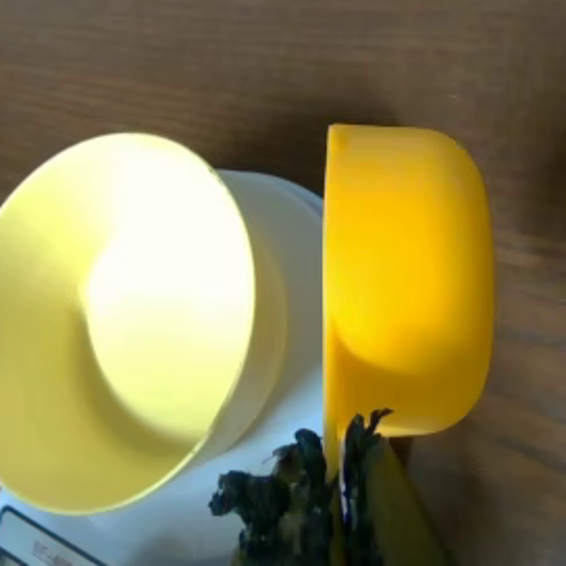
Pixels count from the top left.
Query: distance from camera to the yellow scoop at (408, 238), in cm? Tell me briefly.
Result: Relative to the camera, the yellow scoop at (408, 238) sits at a depth of 12.4 cm.
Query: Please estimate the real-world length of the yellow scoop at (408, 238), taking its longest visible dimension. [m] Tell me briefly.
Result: The estimated length of the yellow scoop at (408, 238) is 0.063 m.
